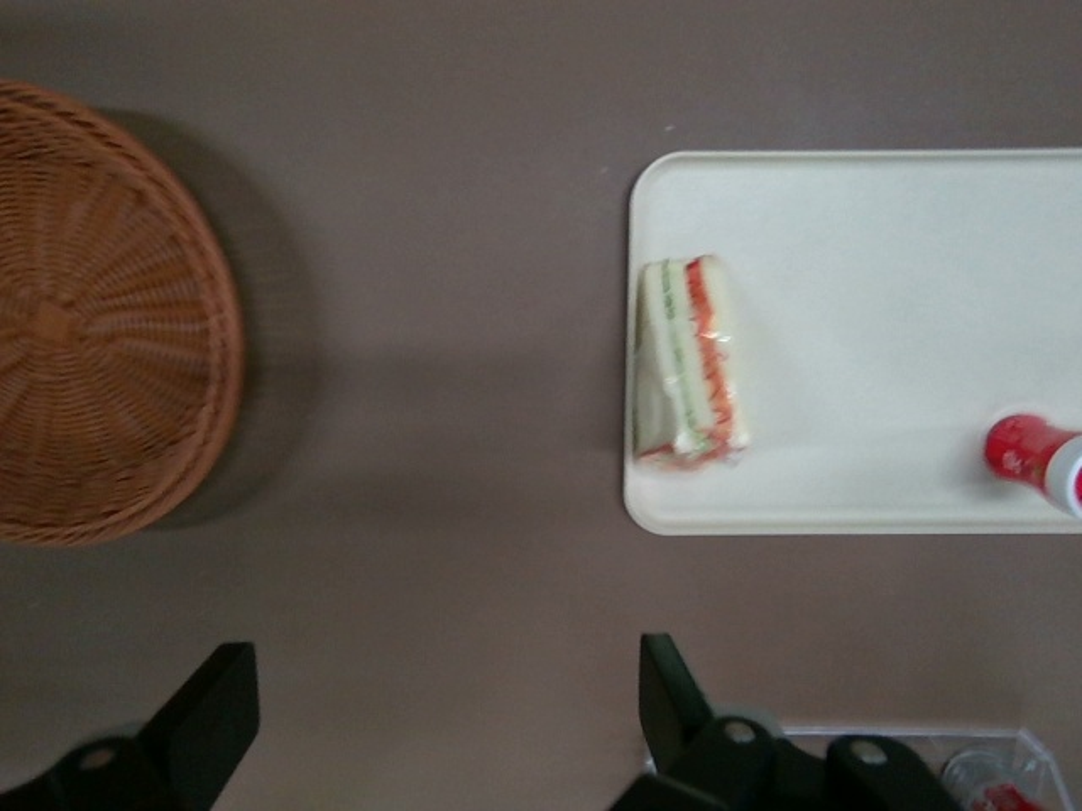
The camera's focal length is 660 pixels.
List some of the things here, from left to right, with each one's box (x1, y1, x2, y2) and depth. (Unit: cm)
- brown wicker basket: [0, 81, 243, 546], 44.9 cm
- white tray: [624, 150, 1082, 534], 45.1 cm
- wrapped sandwich: [634, 257, 749, 468], 38.0 cm
- clear plastic container: [784, 727, 1075, 811], 51.6 cm
- red bottle: [986, 414, 1082, 519], 43.2 cm

